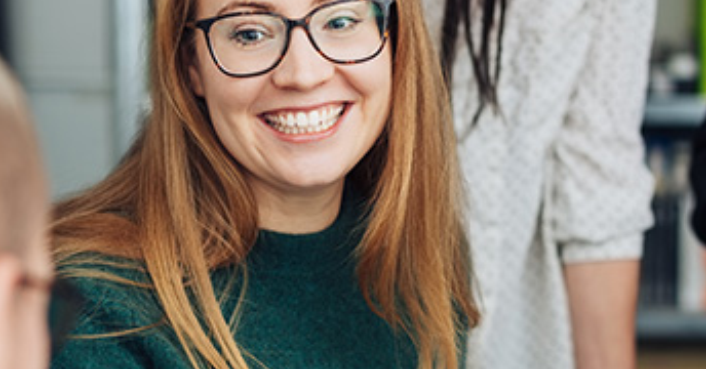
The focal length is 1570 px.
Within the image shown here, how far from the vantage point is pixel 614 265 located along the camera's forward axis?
1879 mm

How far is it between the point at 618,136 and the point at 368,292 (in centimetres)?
55

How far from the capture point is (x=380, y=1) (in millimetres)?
1401

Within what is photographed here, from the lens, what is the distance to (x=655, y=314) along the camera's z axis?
10.6 feet

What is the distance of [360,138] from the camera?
143 cm

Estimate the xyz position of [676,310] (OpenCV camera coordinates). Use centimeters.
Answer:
(65, 25, 324)

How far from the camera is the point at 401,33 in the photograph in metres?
1.44

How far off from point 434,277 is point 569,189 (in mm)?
431

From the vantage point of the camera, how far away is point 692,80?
10.3 feet

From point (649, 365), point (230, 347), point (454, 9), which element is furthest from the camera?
point (649, 365)

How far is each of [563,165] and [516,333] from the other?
8.6 inches

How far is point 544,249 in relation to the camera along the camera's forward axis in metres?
1.91

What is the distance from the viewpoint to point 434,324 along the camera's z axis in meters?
1.47

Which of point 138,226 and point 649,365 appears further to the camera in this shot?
point 649,365

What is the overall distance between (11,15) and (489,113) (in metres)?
1.51

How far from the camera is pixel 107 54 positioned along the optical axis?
10.0 ft

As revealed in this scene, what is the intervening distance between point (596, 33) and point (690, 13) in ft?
4.34

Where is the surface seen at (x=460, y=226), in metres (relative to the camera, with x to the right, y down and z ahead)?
(0.11, 0.04, 1.57)

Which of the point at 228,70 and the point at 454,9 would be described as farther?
the point at 454,9

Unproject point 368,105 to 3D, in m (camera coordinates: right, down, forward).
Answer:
(0.01, -0.07, 1.43)

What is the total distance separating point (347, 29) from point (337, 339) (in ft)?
0.91

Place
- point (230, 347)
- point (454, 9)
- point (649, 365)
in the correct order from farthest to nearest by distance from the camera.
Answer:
point (649, 365), point (454, 9), point (230, 347)

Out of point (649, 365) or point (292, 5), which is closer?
point (292, 5)
